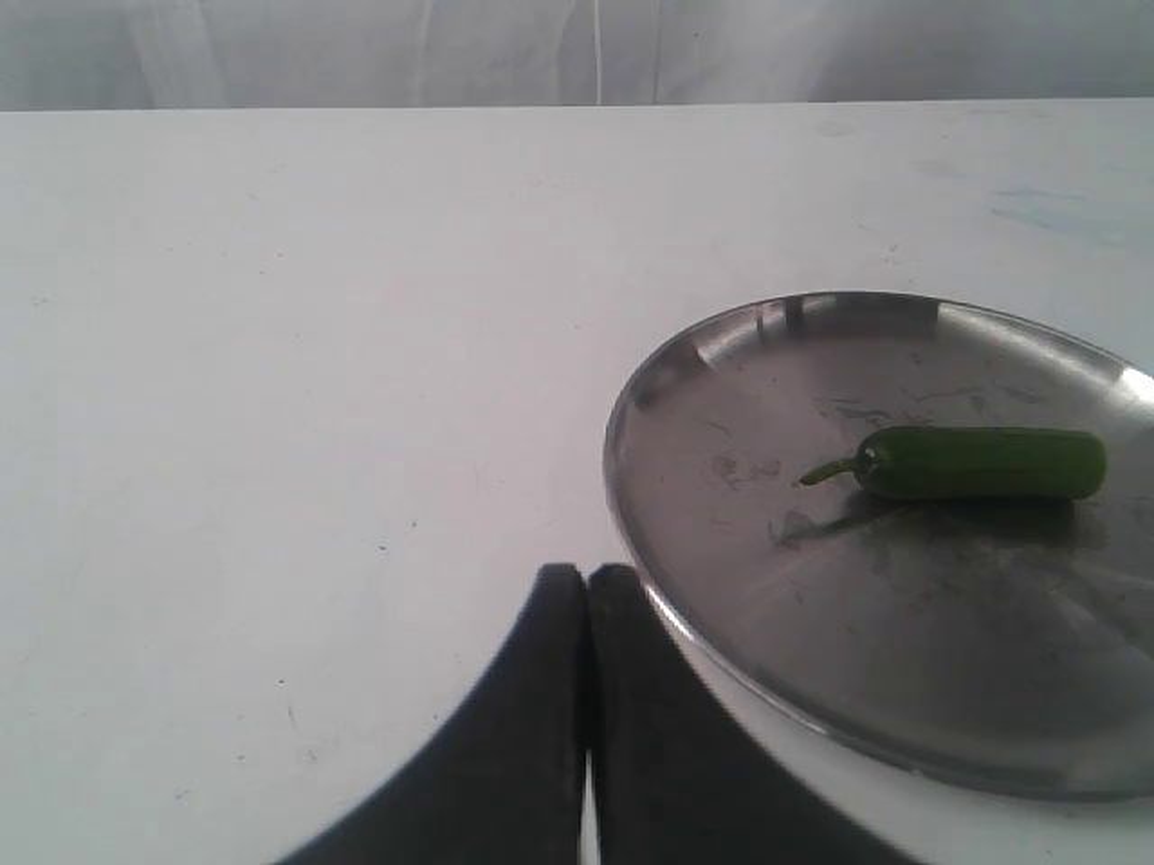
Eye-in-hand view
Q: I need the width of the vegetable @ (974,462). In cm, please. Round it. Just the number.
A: 3
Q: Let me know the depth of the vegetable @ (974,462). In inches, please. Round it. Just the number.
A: 13
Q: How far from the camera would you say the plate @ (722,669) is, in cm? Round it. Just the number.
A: 28
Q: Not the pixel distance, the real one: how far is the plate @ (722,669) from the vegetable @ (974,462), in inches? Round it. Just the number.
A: 5
